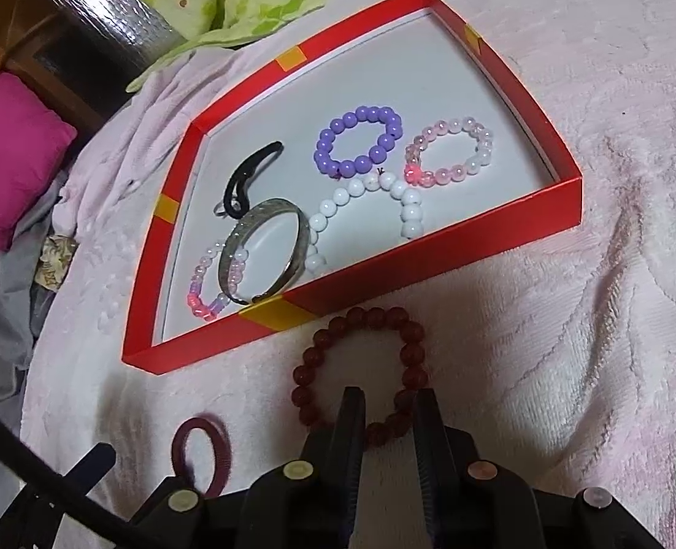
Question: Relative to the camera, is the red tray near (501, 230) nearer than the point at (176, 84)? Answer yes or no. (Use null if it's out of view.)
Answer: Yes.

